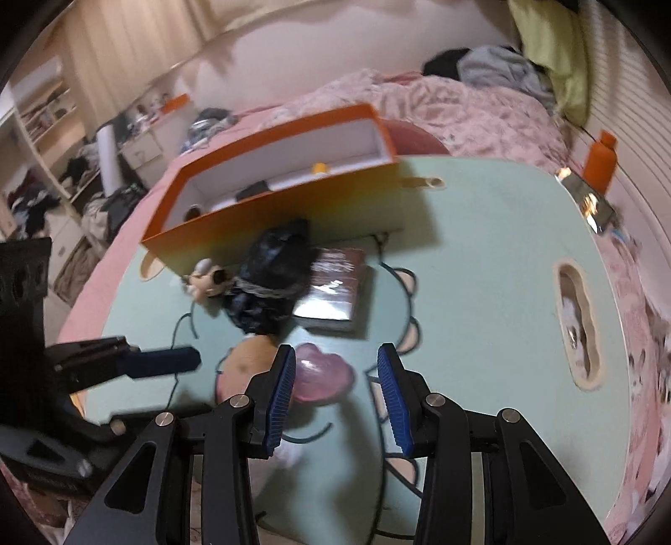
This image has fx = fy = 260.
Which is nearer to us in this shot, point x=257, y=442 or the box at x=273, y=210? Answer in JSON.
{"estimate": "point x=257, y=442"}
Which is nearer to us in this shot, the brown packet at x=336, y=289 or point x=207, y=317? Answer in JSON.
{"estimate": "brown packet at x=336, y=289"}
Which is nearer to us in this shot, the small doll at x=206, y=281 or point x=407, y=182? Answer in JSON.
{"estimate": "small doll at x=206, y=281"}
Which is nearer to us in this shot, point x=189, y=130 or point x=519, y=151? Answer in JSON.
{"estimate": "point x=519, y=151"}
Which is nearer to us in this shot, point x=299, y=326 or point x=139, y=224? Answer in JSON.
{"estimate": "point x=299, y=326"}
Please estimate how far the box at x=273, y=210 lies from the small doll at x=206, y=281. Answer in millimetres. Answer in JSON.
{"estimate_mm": 82}
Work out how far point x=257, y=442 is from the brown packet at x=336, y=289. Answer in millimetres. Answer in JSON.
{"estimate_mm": 118}
